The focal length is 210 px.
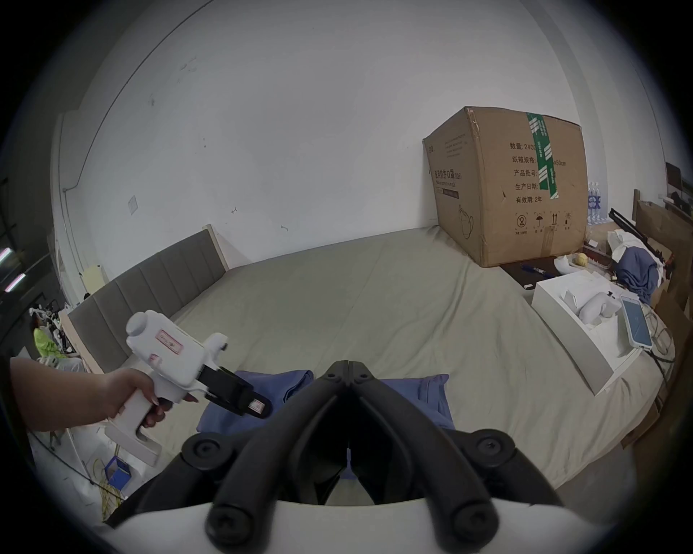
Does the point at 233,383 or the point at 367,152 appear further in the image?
the point at 367,152

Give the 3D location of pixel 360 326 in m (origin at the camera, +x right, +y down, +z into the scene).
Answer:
(0.033, 0.118, 0.477)

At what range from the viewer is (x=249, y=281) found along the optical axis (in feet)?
3.265

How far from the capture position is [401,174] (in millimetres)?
1010

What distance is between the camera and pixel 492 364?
0.919ft

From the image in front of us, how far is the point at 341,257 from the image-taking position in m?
0.951

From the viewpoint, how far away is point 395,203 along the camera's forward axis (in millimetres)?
1092

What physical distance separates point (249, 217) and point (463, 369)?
138.9 centimetres

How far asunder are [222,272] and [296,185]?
841mm

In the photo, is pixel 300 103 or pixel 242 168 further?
pixel 242 168

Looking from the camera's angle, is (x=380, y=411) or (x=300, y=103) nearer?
(x=380, y=411)

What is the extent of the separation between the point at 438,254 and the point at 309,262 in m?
0.605

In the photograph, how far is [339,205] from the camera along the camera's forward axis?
1141 mm

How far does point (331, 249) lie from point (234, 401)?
3.141 ft

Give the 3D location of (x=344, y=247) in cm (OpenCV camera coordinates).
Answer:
(-0.7, -16.1, 108.6)

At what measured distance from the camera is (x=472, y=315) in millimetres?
403

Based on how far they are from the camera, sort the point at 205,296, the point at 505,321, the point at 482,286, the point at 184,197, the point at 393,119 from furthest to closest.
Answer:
the point at 184,197 > the point at 205,296 > the point at 393,119 > the point at 482,286 > the point at 505,321

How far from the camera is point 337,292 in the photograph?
656 mm

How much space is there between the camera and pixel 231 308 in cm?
75.5

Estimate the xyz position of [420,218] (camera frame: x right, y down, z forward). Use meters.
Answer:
(0.428, -0.343, 1.107)

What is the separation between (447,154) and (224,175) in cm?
132.0

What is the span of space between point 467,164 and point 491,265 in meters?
0.332

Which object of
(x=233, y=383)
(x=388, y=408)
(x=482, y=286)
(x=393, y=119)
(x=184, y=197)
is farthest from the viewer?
(x=184, y=197)
